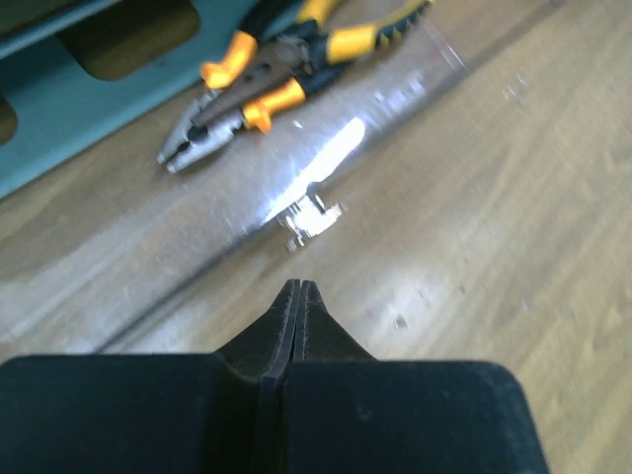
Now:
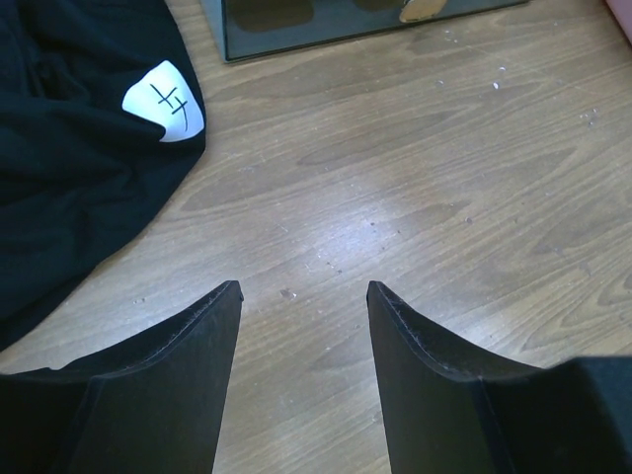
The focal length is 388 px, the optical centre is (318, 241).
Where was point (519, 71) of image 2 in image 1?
[406, 60]
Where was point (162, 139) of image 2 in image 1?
out of view
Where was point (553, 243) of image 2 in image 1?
[519, 297]
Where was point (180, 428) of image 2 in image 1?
on the gripper
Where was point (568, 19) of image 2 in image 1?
out of view
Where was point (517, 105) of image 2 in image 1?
[417, 114]
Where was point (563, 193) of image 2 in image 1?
[512, 219]
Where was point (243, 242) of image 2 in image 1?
out of view
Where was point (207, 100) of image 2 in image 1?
out of view
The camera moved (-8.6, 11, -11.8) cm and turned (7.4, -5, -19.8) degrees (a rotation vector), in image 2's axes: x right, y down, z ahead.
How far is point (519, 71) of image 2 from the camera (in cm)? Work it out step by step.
Same point in image 1: (406, 60)
Lens distortion: small
With the camera's turn undone = (406, 60) rotated by (-7.4, 5, 19.8) degrees = (484, 157)
Parallax in y = 157 − 71 = 86 px
Pixels from centre = 157 − 241 = -84 px
Depth = (focal length × move down − pixels from centre × move ahead) / parallax = (388 × 11 − (-84) × (-11.8)) / 86 = (4268 − 991.2) / 86 = 3276.8 / 86 = 38.1 cm
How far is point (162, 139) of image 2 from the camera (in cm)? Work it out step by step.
Same point in image 1: out of view, so can't triangulate
Estimated depth ≈ 23.2 cm
